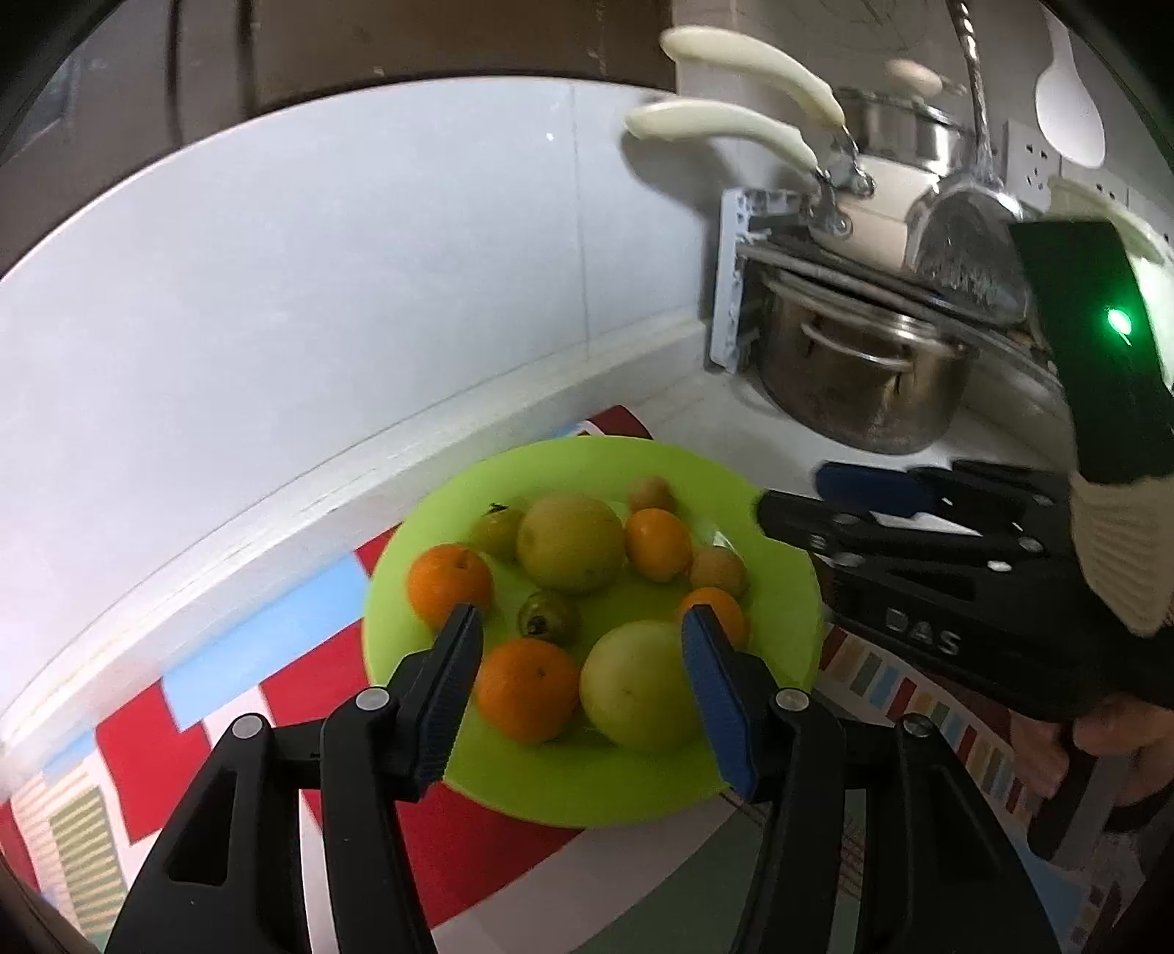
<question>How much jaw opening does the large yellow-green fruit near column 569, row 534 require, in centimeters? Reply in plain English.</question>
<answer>To grasp the large yellow-green fruit near column 569, row 534, the gripper must open about 4.8 cm.</answer>
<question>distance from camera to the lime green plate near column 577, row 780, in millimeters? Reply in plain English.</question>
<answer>Relative to the camera, the lime green plate near column 577, row 780 sits at a depth of 145 mm.</answer>
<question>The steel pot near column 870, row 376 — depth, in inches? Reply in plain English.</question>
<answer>The estimated depth of the steel pot near column 870, row 376 from the camera is 10.1 in.</answer>
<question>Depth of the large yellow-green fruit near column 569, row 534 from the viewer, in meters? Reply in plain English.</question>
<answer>The estimated depth of the large yellow-green fruit near column 569, row 534 from the camera is 0.194 m.</answer>
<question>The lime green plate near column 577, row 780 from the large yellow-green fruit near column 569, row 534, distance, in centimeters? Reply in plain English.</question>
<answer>The large yellow-green fruit near column 569, row 534 lies at a distance from the lime green plate near column 577, row 780 of about 10.2 cm.</answer>
